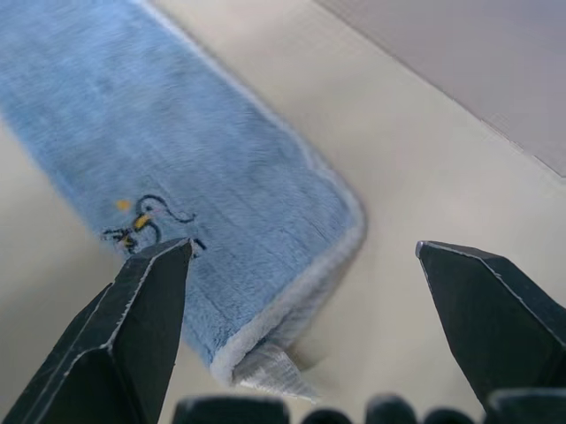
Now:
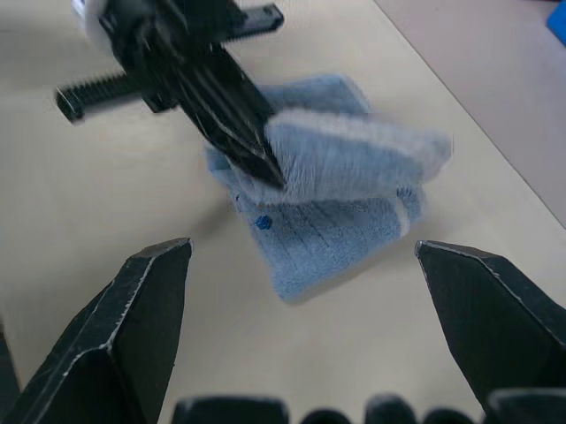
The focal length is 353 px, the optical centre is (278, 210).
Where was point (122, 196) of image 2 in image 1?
out of view
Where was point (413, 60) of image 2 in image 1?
out of view
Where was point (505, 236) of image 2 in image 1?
[429, 154]
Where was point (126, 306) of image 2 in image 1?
on the gripper
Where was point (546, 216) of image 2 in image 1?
[479, 119]
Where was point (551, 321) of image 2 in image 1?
on the gripper
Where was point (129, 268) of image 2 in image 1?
on the gripper
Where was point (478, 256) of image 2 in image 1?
on the gripper
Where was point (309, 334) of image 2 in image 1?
hidden
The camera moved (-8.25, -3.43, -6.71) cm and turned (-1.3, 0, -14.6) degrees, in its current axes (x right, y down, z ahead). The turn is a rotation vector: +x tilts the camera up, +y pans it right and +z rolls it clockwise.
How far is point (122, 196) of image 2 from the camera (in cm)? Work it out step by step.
In image 1: out of view, so can't triangulate
Depth by eye ≈ 23.5 cm
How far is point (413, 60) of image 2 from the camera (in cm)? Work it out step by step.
In image 1: out of view, so can't triangulate
Depth by eye ≈ 33.8 cm
